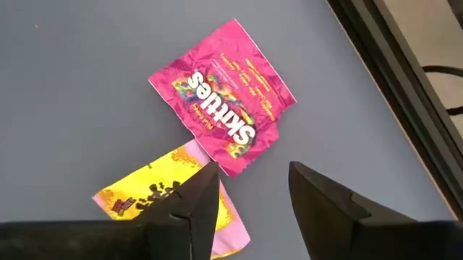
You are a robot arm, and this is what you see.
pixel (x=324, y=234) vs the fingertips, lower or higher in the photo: lower
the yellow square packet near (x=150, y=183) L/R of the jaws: left
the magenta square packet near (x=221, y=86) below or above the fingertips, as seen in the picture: above
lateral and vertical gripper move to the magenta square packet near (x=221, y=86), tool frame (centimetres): left 1.9 / up 2.9
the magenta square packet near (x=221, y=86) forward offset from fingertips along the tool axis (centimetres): 6.1
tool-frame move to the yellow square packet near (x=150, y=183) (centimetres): left 6.4 / down 2.8 / forward 3.2
